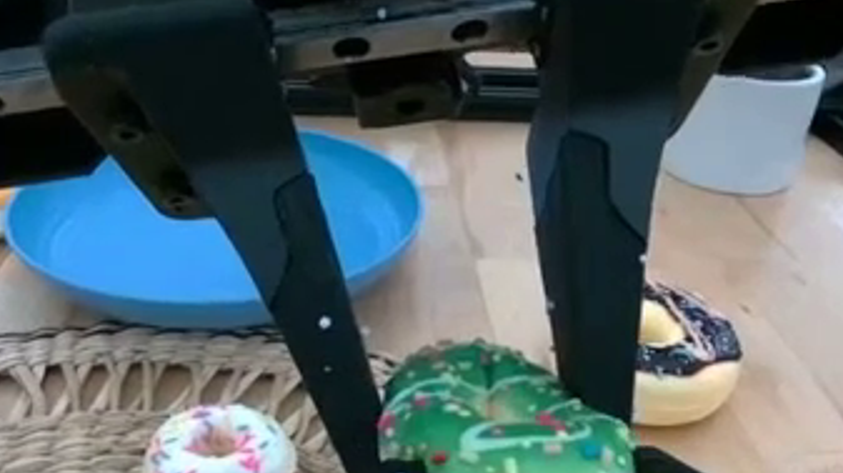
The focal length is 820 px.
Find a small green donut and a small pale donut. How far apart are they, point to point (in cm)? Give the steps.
Small green donut: at (526, 456), depth ≈ 9.5 cm
Small pale donut: at (221, 456), depth ≈ 25.8 cm
Difference across the image ≈ 8.5 cm
Depth difference = 25.8 - 9.5 = 16.3 cm
Straight-line distance = sqrt(difference across the image^2 + depth difference^2) = sqrt(8.5^2 + 16.3^2) = 18.4 cm
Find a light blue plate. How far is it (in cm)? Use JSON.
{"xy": [148, 269], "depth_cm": 38.4}
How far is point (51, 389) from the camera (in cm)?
30.5
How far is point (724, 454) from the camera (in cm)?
31.6
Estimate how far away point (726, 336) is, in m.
0.334
